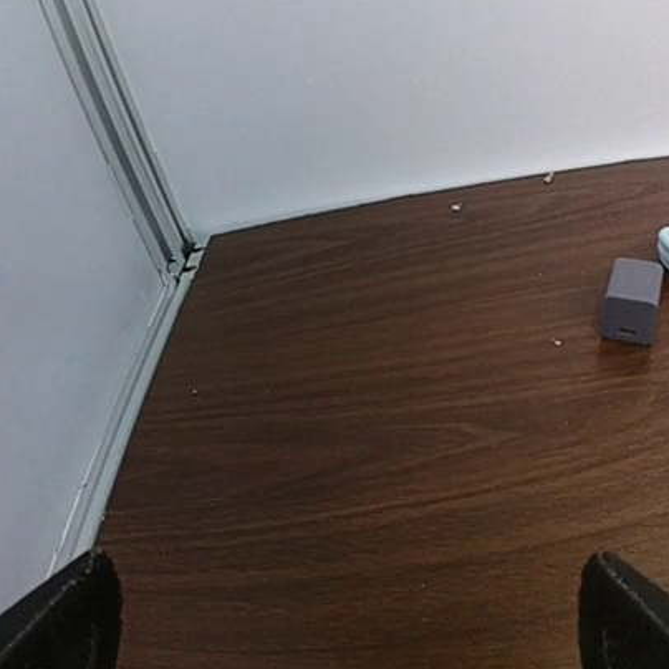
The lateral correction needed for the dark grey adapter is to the right.
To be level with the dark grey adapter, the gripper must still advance 16.0 cm.
